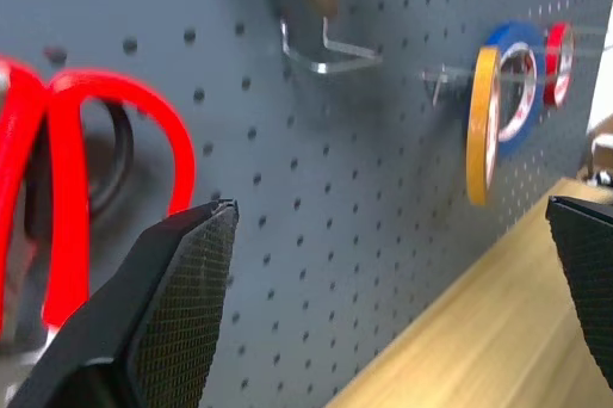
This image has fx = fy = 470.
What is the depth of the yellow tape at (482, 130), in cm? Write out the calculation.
Real size ≈ 10.6 cm
Edge pixels: (477, 204), (488, 46)
Size in the image = √((488 - 477)² + (204 - 46)²) = 158 px
Distance = focal length × real size / size in the image = 470 × 10.6 / 158 = 31.5 cm
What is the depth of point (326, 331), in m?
0.31
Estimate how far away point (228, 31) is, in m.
0.19
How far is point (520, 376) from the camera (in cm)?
35.2
